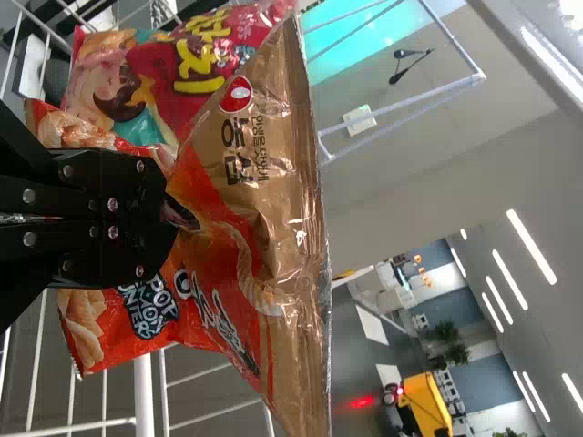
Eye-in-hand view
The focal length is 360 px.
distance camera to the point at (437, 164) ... 1.3 m
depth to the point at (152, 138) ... 0.3 m
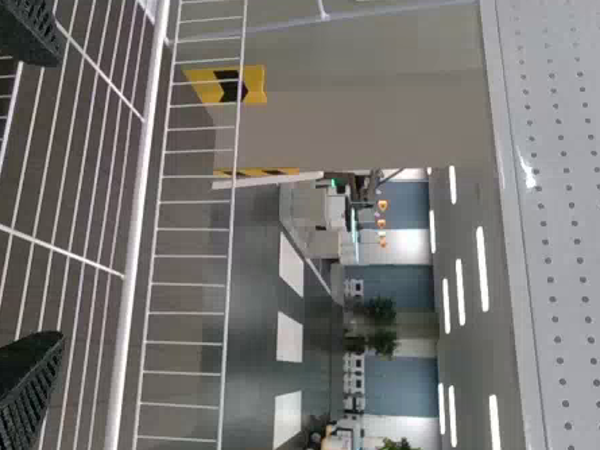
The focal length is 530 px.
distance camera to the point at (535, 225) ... 0.5 m
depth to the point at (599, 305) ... 0.4 m
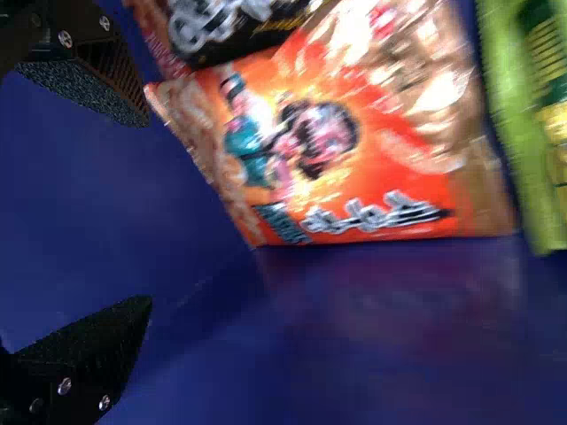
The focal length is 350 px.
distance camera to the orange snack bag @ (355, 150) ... 0.2 m
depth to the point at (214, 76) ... 0.2 m
